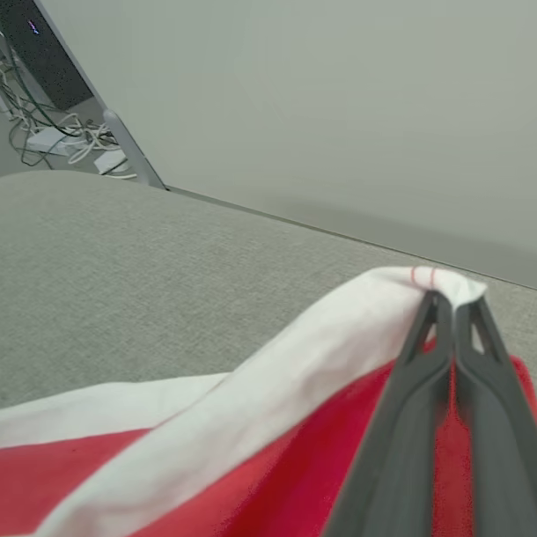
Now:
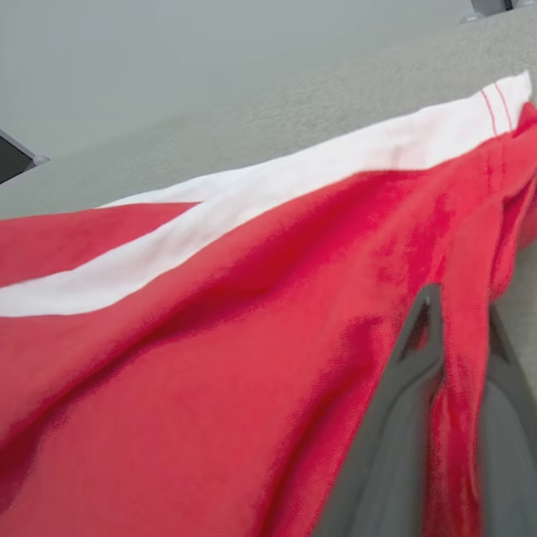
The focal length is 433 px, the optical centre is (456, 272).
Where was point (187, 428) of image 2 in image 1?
out of view
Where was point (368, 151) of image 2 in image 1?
out of view
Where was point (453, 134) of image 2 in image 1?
out of view
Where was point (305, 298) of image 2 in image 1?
out of view
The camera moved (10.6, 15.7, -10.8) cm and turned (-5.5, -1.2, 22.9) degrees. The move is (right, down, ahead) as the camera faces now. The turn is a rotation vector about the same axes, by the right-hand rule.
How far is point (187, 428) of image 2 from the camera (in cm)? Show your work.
Same point in image 1: out of view, so can't triangulate
Depth by eye: about 11.7 cm
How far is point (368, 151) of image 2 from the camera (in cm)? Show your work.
Same point in image 1: out of view, so can't triangulate
Depth by eye: about 15.5 cm
